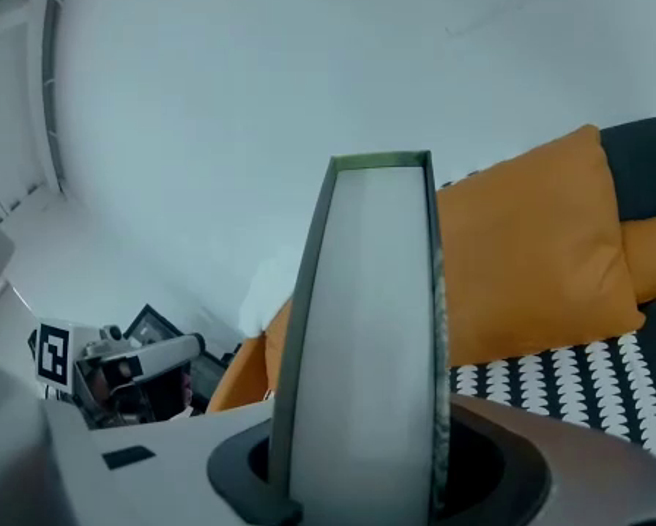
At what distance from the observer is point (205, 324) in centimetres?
227.3

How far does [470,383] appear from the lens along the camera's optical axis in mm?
346

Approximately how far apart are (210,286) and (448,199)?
154.2 cm

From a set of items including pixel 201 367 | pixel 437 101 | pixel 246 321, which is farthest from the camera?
pixel 201 367

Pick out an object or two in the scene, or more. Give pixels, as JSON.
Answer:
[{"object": "book", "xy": [360, 349]}]

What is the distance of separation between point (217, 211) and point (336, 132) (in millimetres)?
630

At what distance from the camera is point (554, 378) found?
22.7 cm

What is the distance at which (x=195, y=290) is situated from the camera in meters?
1.701

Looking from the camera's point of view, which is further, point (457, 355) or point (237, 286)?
point (237, 286)

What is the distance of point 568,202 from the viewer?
0.213 meters

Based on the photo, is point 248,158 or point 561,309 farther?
point 248,158

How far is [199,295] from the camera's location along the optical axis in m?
1.728

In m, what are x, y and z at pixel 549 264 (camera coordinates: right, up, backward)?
(0.336, 0.005, -0.236)

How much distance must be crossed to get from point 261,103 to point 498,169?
0.595m

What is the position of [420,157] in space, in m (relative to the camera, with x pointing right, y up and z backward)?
(0.050, 0.061, -0.112)

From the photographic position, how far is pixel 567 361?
0.225 m

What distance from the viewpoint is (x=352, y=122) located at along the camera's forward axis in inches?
19.05

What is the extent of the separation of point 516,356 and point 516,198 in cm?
30.0
